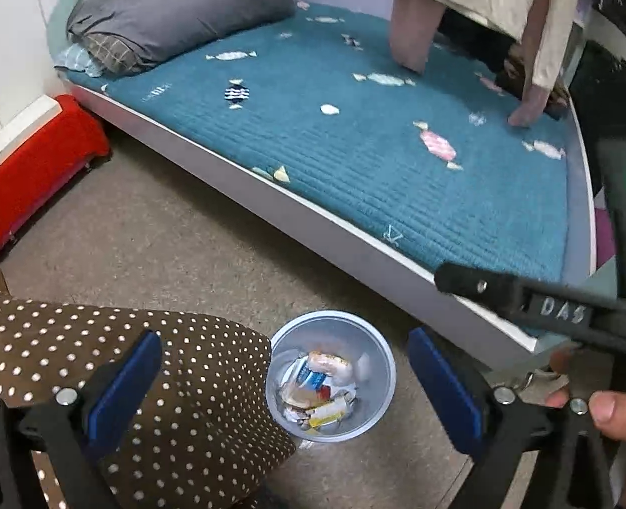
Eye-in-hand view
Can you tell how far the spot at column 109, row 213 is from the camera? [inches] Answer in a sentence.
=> In camera coordinates, the spot at column 109, row 213 has a depth of 39.6 inches.
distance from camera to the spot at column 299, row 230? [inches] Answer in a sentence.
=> In camera coordinates, the spot at column 299, row 230 has a depth of 24.3 inches.
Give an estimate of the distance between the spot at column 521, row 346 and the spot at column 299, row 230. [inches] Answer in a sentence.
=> The spot at column 521, row 346 and the spot at column 299, row 230 are 18.7 inches apart.
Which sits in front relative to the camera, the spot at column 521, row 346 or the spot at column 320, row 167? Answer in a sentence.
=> Between the spot at column 521, row 346 and the spot at column 320, row 167, the lens is nearest to the spot at column 521, row 346.
